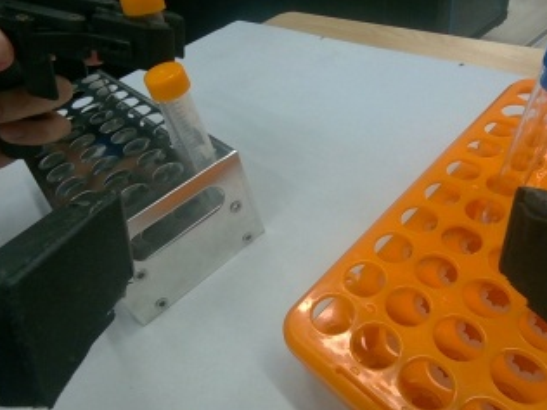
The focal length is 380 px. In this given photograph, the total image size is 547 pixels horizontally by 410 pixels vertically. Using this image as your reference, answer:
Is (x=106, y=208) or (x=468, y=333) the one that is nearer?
(x=106, y=208)

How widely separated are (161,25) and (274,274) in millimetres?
158

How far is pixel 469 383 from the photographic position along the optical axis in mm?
130

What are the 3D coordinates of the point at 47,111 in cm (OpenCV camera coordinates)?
(-14.7, -6.1, 25.0)

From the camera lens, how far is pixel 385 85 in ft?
1.251

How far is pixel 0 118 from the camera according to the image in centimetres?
22.7

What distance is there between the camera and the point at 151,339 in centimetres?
23.1

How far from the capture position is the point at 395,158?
0.975 ft

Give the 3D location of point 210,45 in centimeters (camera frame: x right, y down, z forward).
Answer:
(-9.5, -24.1, 57.1)

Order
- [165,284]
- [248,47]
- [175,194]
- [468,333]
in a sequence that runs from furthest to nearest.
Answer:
1. [248,47]
2. [165,284]
3. [175,194]
4. [468,333]

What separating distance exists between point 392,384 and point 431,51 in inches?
17.07

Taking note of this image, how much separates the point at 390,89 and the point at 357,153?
10.6 cm

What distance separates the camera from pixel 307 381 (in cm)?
19.1

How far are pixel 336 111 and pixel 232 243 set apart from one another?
0.603 ft

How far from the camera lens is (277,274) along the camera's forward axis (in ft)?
0.800

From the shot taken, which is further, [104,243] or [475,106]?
[475,106]

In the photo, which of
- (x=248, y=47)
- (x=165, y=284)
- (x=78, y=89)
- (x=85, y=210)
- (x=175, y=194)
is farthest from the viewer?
(x=248, y=47)

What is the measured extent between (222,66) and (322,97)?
7.11 inches

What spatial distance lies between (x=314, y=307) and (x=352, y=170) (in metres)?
0.158

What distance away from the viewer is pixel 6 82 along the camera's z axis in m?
0.226

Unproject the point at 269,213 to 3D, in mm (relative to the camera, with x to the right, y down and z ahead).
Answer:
(-3, 7, 286)

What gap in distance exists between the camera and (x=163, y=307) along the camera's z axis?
0.791 feet

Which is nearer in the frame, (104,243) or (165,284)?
(104,243)
